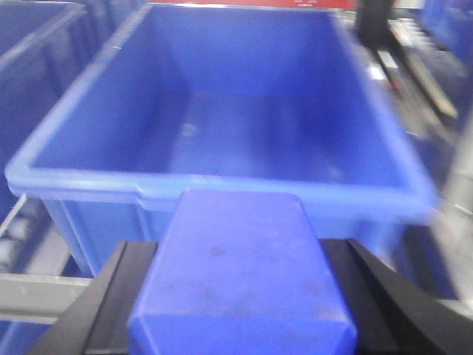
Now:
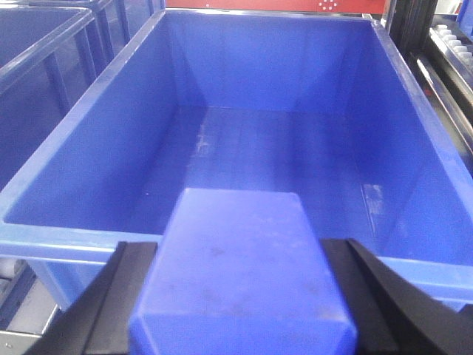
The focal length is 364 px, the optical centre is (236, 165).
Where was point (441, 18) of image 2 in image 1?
[407, 12]
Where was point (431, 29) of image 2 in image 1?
[395, 21]
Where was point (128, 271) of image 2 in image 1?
on the gripper
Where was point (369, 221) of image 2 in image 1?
hidden
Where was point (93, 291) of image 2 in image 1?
on the gripper
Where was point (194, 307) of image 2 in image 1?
on the gripper
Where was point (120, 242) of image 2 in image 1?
on the gripper
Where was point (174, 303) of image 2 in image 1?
on the gripper
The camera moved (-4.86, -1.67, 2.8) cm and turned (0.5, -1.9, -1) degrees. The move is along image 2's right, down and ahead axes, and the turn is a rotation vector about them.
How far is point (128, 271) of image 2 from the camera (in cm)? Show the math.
In image 1: it moves with the camera, so can't triangulate
Depth by eye ≈ 8.9 cm
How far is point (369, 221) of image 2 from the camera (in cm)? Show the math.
In image 1: hidden, so can't triangulate
Depth by eye ≈ 46.6 cm
